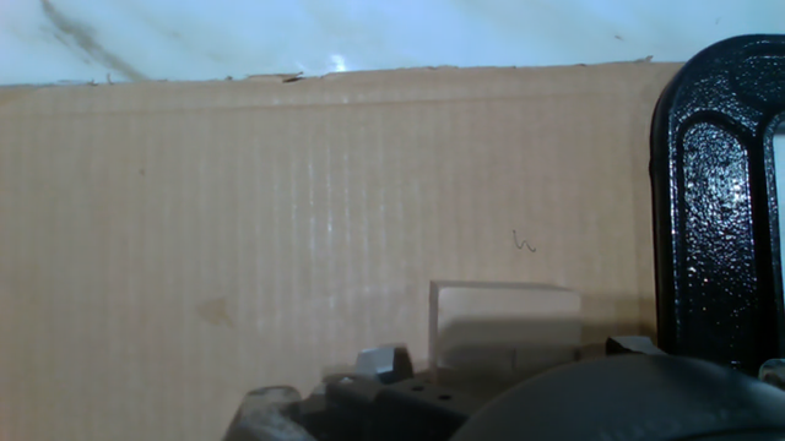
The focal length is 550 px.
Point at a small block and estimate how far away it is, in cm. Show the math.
Pixel: (505, 325)
Opposite edges: (430, 329), (582, 334)
Span in pixels = sqrt((582 - 430)^2 + (334 - 329)^2) = 152 px
Actual span ≈ 5.8 cm
Depth = focal length * actual span / span in pixels = 550 * 5.8 / 152 = 21.0 cm
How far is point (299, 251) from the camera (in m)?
0.25
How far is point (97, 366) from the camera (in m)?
0.24
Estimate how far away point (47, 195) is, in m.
0.25
